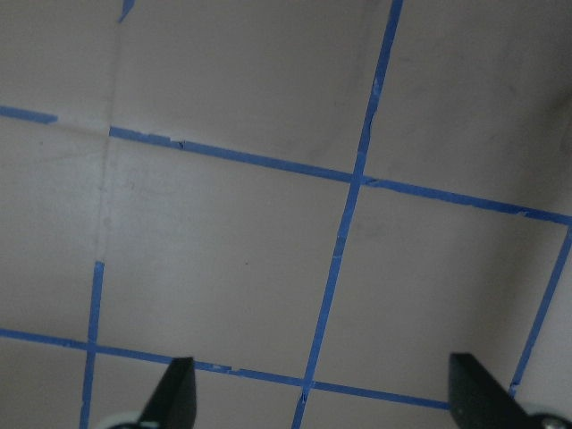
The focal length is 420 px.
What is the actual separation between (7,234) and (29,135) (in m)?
0.11

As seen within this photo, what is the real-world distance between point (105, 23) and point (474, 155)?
1.237 ft

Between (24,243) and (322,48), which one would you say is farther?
(24,243)

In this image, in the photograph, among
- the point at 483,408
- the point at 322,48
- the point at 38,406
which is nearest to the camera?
the point at 483,408

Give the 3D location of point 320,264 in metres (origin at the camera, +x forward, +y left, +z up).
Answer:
(0.443, -0.036, -0.052)

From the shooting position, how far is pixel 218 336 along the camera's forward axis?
0.46m

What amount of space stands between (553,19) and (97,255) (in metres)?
0.51

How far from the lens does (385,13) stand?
38.5 cm

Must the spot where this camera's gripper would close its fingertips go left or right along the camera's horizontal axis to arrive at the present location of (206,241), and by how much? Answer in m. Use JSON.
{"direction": "left", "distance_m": 0.097}

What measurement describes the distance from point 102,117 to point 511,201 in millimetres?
422

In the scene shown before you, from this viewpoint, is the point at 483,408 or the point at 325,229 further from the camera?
the point at 325,229

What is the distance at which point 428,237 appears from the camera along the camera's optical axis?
0.44 meters

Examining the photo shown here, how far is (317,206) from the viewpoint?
0.43 m

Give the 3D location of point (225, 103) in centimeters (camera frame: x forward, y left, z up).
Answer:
(40.2, 5.9, 10.9)

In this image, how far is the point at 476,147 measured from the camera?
1.366 ft

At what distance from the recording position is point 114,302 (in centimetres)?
45.1

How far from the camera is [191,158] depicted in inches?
16.34

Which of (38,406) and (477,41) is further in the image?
(38,406)

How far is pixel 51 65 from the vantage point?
1.287 ft

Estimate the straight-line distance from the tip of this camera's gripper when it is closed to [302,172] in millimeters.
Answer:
279

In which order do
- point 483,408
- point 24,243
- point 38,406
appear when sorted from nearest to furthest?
point 483,408 < point 24,243 < point 38,406

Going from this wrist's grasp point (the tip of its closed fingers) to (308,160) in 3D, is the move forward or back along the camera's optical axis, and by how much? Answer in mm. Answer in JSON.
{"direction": "forward", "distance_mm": 257}

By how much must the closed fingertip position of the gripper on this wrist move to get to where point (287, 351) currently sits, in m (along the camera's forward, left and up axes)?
(0.307, 0.012, -0.095)

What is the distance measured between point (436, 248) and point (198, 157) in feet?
0.87

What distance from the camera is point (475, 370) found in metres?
0.13

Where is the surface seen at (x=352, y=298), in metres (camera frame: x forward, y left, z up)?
(0.454, -0.072, -0.090)

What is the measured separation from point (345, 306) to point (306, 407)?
13.6 centimetres
